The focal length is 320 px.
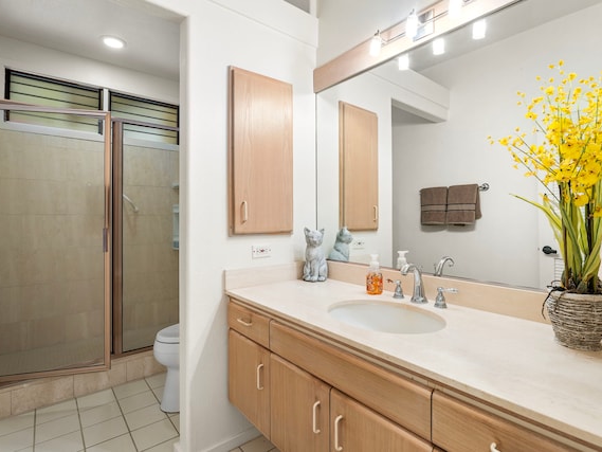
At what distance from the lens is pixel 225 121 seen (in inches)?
67.2

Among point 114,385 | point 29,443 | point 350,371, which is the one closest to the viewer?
point 350,371

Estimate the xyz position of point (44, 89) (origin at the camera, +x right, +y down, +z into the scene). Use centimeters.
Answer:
(-199, -106, 261)

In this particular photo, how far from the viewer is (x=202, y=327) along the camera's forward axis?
1.65 m

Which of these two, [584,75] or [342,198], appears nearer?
[584,75]

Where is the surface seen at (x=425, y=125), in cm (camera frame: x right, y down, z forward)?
(60, -48, 152)

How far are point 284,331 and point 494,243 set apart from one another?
913 millimetres

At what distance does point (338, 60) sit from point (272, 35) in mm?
407

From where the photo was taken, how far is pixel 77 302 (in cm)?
249

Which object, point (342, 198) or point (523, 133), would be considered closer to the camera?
point (523, 133)

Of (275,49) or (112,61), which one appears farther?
(112,61)

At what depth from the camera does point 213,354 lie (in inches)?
66.2

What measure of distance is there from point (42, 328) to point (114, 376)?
0.61 meters

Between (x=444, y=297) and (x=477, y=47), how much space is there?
3.49 ft

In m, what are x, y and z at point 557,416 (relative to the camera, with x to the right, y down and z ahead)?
(0.46, 0.34, 0.56)

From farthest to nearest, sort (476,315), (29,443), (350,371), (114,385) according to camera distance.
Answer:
(114,385) → (29,443) → (476,315) → (350,371)

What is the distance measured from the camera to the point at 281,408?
4.28 feet

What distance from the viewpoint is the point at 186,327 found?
1.61 metres

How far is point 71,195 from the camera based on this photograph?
97.4 inches

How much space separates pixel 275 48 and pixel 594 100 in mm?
1555

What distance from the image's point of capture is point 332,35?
196 centimetres

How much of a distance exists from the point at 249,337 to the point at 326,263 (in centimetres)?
64

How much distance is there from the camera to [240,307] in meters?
1.60
